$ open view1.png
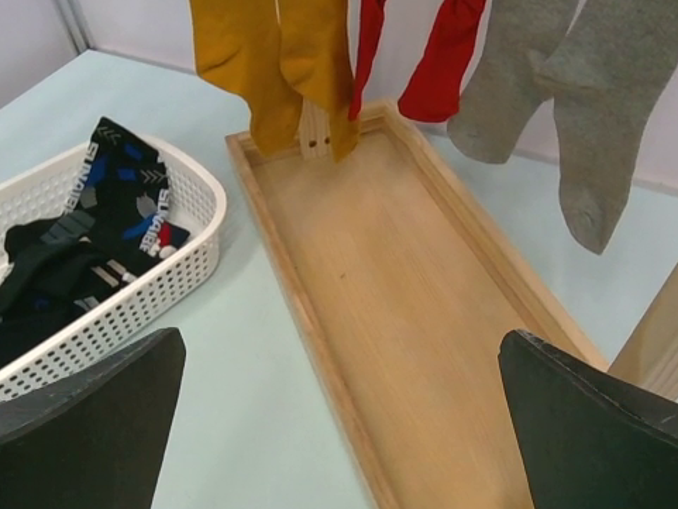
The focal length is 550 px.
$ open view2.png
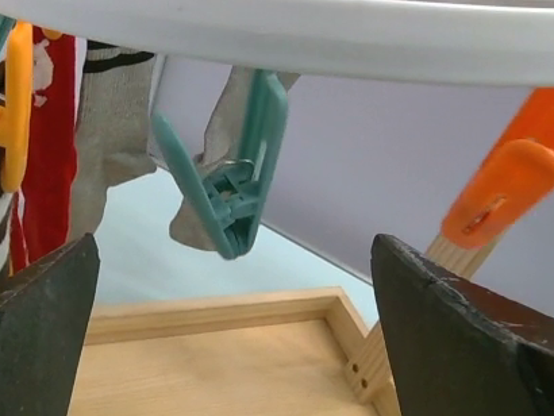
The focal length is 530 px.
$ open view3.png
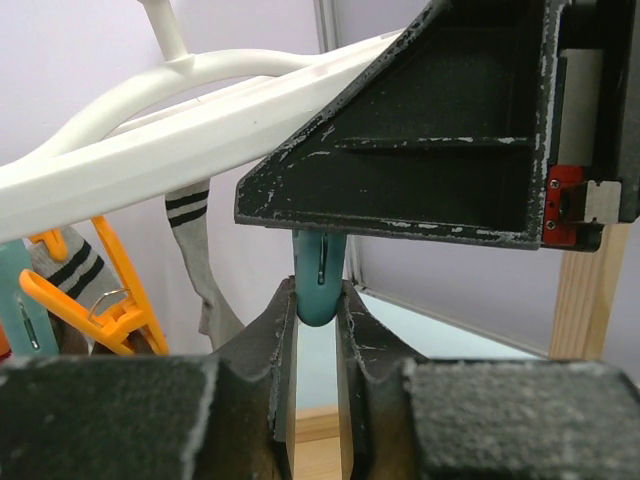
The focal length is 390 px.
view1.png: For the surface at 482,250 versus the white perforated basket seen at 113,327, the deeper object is the surface at 482,250.
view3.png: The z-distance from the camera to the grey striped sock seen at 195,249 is 411mm.
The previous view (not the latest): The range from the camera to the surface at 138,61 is 411mm.
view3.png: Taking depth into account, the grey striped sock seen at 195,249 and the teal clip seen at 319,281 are 317mm apart.
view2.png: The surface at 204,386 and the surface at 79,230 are 224mm apart.
